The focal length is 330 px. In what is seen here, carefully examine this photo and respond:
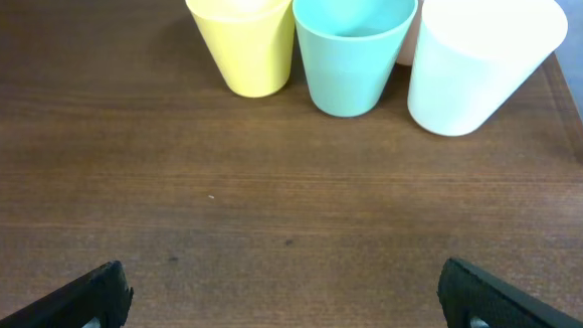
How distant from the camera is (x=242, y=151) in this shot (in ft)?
0.833

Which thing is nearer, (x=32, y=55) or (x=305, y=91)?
(x=305, y=91)

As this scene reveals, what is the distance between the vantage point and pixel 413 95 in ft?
0.781

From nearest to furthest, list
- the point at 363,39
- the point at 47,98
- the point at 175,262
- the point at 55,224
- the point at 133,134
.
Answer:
the point at 363,39, the point at 175,262, the point at 55,224, the point at 133,134, the point at 47,98

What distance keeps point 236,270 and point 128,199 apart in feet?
0.328

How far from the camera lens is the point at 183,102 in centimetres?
28.5

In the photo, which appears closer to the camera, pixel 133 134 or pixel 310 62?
pixel 310 62

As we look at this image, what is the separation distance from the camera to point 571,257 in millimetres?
197

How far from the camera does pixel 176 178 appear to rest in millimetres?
245

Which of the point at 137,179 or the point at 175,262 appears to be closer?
the point at 175,262

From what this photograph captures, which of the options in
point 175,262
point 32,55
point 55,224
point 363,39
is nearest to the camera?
point 363,39

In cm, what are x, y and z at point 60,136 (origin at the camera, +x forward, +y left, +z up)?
(27.5, 19.8, 2.4)

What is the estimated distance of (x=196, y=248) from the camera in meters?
0.216

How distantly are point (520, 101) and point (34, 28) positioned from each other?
495mm

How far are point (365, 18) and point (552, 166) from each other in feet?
0.558

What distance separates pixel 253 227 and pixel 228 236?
18mm

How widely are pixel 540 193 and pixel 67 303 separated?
0.860ft

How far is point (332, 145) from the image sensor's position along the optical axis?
0.823 ft

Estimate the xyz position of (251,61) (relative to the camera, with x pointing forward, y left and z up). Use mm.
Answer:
(239, 29, 75)

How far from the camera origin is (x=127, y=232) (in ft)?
0.737

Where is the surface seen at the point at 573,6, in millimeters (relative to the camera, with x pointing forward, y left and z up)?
(313, -271, 152)

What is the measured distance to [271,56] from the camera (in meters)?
0.240

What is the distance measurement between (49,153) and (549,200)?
37.7cm
